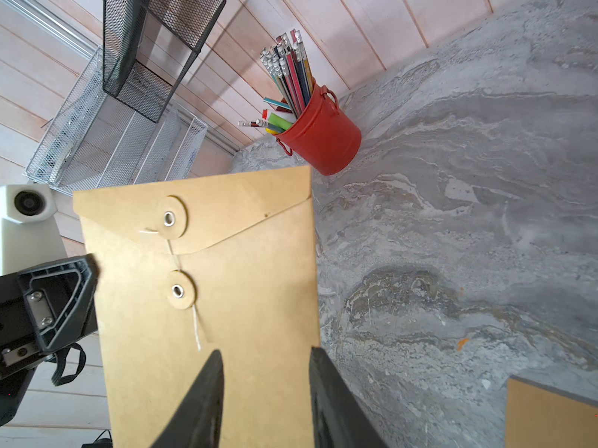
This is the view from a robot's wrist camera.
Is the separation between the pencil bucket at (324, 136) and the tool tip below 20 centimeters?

no

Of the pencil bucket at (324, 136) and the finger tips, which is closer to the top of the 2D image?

the pencil bucket at (324, 136)

